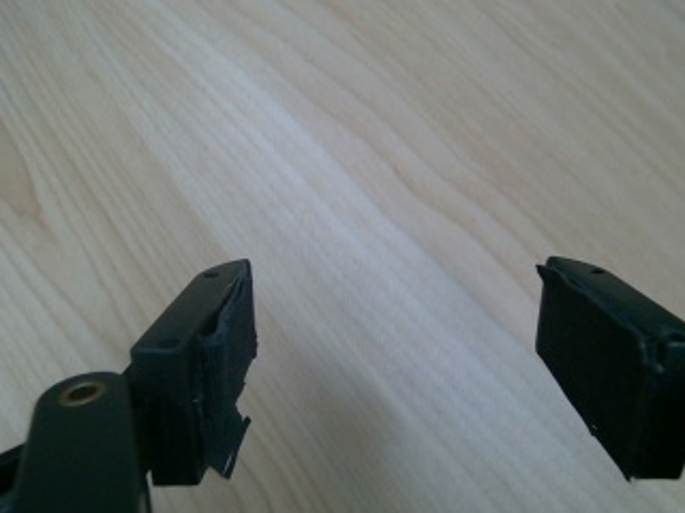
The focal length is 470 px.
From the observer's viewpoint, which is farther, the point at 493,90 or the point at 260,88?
the point at 493,90

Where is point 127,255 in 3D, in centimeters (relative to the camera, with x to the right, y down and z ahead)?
(-6.4, 0.0, 14.1)

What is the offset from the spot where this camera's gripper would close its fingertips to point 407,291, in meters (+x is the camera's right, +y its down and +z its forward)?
(0.009, 0.005, 0.044)

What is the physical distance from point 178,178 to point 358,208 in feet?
0.20

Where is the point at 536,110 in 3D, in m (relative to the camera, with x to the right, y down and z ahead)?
(0.087, -0.066, 0.205)

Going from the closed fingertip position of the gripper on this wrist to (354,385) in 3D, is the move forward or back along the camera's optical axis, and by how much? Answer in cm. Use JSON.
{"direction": "forward", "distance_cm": 2.8}

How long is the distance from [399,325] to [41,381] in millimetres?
101

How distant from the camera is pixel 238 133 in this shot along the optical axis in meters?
0.17

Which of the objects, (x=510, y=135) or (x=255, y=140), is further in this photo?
(x=510, y=135)

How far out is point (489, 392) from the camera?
148 millimetres

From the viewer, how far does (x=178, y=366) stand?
6.4 centimetres

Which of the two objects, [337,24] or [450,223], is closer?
[450,223]

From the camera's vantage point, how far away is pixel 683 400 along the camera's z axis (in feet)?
0.21

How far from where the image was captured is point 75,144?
0.499 feet

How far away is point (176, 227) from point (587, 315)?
11.8cm

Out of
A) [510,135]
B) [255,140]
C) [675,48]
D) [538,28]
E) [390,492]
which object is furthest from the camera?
[675,48]

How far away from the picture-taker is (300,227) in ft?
0.52

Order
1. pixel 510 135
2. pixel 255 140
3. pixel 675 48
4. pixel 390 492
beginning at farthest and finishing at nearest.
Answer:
pixel 675 48
pixel 510 135
pixel 255 140
pixel 390 492

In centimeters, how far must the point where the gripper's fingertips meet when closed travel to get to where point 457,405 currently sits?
5.6

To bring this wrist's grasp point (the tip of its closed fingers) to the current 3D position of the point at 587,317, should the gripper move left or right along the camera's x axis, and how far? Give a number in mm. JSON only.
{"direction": "right", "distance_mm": 30}

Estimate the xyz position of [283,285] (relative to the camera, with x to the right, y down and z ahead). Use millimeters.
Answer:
(-18, 9, 148)

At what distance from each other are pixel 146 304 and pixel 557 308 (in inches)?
4.32

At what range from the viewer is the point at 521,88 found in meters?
0.21

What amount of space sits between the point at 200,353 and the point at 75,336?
8.0 cm

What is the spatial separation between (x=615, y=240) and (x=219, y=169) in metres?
0.16

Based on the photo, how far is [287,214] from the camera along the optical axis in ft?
0.52

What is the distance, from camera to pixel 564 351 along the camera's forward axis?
0.287 feet
